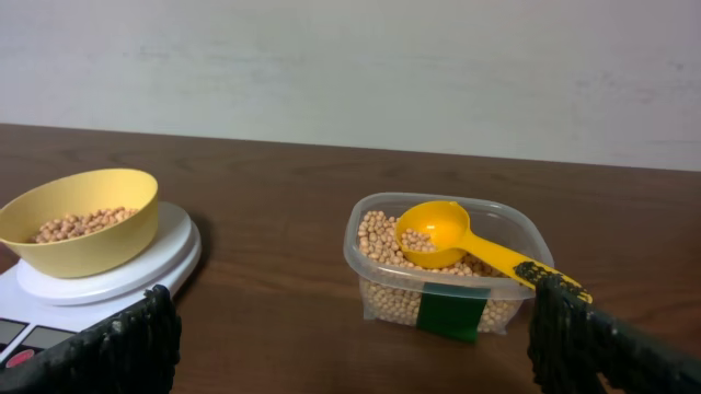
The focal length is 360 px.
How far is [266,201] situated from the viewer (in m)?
0.46

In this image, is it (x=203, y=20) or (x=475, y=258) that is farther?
(x=203, y=20)

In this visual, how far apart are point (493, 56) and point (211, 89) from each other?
453mm

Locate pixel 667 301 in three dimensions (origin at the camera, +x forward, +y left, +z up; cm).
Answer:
(31.4, -28.6, -9.5)

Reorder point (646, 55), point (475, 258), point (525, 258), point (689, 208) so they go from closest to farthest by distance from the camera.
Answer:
point (525, 258) → point (475, 258) → point (689, 208) → point (646, 55)

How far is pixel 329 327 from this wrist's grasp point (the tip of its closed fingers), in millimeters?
211

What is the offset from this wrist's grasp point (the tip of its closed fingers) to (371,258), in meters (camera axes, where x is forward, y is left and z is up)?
(0.176, -0.019, -0.014)

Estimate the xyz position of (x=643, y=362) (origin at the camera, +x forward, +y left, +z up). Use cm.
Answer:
(6.2, -5.2, -3.0)

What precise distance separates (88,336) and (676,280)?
1.491ft

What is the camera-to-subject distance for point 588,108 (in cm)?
56.1

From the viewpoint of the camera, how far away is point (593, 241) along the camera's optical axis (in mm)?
413

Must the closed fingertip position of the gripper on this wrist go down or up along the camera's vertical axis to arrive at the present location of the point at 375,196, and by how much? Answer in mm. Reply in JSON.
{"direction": "up", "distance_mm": 34}

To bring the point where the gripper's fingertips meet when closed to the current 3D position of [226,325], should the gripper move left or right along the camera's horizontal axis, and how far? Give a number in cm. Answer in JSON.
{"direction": "left", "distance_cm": 9.9}

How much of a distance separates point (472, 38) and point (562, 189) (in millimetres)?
261

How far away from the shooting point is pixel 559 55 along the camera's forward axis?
20.69 inches

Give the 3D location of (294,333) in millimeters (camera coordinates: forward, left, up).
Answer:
(286, 43, -112)

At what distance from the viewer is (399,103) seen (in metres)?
0.58

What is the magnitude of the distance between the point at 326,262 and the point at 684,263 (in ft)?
1.23

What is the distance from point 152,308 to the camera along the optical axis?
0.275ft

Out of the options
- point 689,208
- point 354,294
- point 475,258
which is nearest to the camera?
point 475,258

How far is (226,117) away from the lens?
0.62m

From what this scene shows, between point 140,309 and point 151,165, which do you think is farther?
point 151,165

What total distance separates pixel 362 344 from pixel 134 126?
1.947 ft

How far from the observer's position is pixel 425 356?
27.0 centimetres

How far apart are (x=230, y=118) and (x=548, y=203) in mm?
520

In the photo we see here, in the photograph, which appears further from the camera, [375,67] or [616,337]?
[375,67]

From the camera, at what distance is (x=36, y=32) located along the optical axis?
1.875ft
